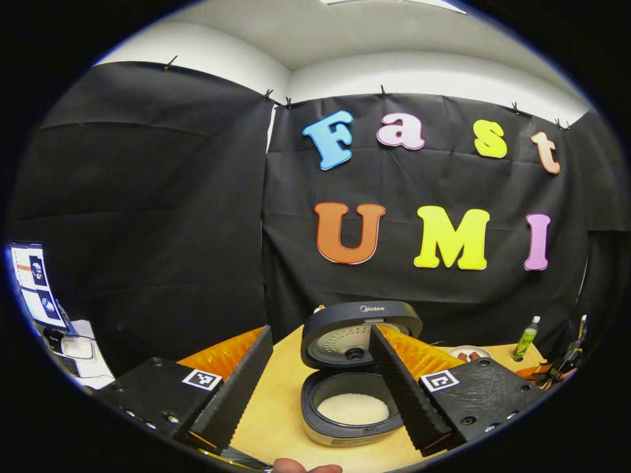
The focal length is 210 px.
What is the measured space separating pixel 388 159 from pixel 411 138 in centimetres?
16.4

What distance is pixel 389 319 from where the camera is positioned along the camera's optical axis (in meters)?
0.273

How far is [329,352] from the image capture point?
1.159 feet

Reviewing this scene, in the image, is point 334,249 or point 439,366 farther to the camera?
point 334,249

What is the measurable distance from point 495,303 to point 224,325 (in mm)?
1220

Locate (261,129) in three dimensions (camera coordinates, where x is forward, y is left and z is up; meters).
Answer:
(0.947, 0.290, 0.634)

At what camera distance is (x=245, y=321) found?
0.915 m

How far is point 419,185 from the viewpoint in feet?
2.588

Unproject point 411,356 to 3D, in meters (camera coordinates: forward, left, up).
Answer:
(0.092, -0.053, -0.077)

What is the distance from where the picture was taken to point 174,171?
0.619m

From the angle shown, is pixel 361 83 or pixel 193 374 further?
pixel 361 83

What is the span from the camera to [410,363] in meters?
0.084

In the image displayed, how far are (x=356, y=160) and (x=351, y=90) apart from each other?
599 mm

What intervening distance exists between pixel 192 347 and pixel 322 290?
684mm

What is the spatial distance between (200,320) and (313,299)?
54.2 centimetres

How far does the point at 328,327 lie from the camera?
278mm

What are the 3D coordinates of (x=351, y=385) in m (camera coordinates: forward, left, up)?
(0.354, -0.075, -0.380)

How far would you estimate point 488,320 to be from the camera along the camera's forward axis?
0.615m

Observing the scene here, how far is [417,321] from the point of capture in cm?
28.2

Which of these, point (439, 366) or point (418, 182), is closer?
point (439, 366)

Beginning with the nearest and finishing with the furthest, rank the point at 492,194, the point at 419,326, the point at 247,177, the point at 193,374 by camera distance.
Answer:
the point at 193,374 → the point at 419,326 → the point at 492,194 → the point at 247,177

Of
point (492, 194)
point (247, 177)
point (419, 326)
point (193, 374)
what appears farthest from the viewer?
point (247, 177)

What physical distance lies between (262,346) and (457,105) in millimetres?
1196
